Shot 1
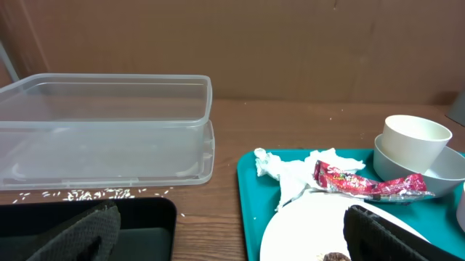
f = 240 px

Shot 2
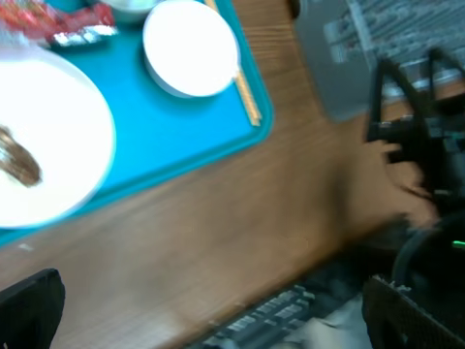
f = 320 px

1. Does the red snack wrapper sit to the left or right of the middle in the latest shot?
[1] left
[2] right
1
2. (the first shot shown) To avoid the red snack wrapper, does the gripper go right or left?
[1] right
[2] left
2
